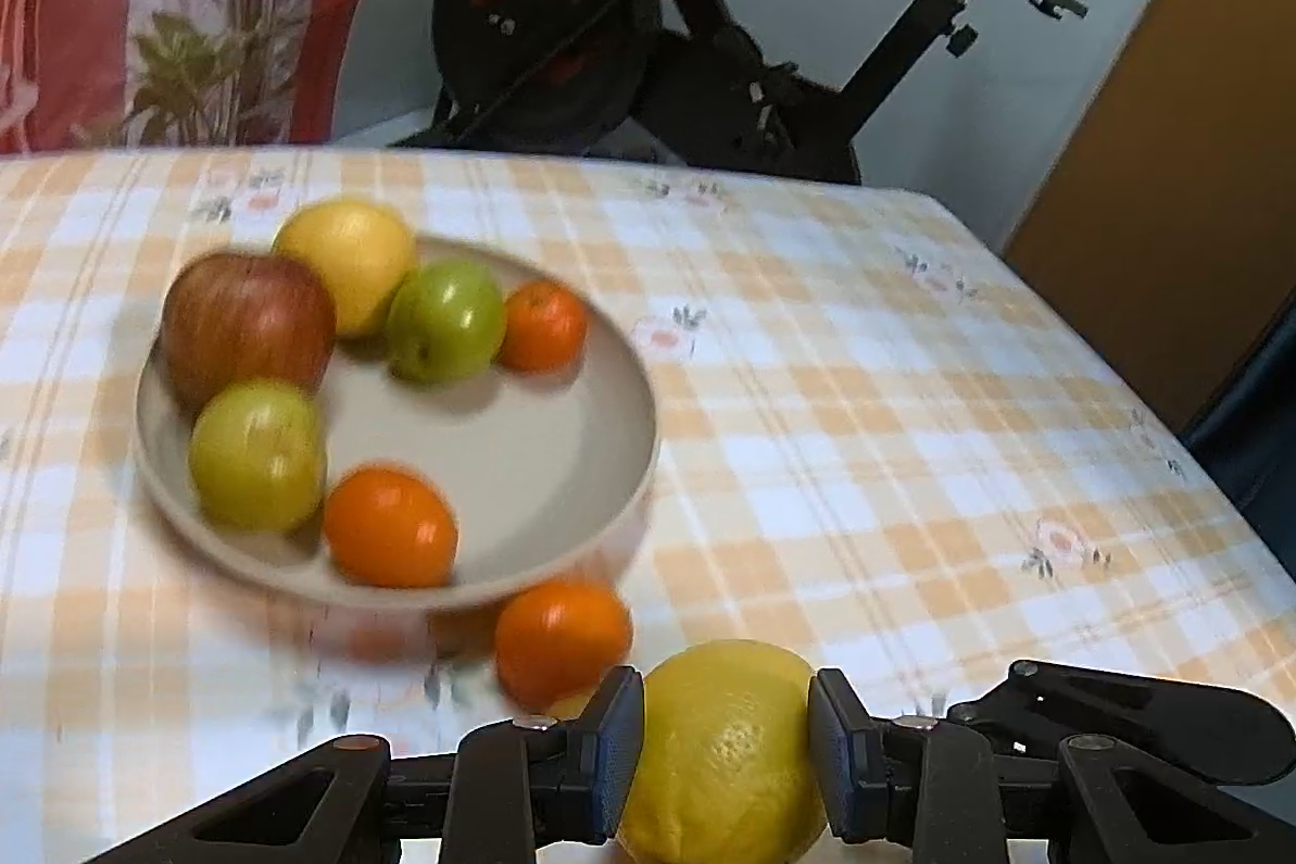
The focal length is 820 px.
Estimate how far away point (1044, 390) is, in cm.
48.4
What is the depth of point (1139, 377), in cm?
87.9
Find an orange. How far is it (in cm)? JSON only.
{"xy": [562, 643], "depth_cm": 22.4}
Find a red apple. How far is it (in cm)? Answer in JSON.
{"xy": [247, 326], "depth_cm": 22.5}
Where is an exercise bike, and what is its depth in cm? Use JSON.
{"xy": [694, 11], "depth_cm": 112.6}
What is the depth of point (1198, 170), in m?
0.72
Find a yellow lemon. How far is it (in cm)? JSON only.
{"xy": [724, 764], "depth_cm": 14.2}
